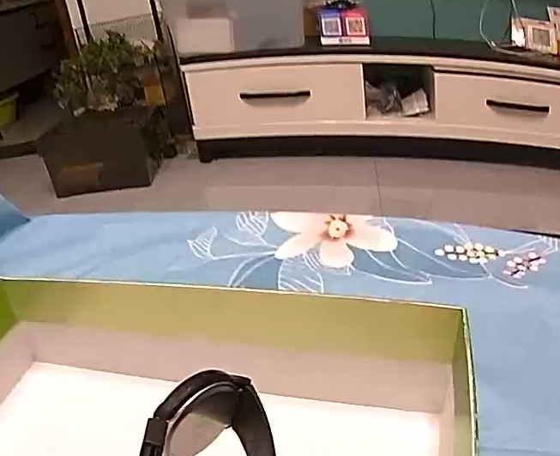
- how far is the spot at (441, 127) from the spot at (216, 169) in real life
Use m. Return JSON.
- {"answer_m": 0.806}
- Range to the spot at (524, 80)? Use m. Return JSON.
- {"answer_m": 1.619}
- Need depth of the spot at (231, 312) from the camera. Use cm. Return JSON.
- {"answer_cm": 27.5}
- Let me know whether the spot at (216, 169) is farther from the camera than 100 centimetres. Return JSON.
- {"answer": true}
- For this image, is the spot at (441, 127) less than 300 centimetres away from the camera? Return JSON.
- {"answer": true}
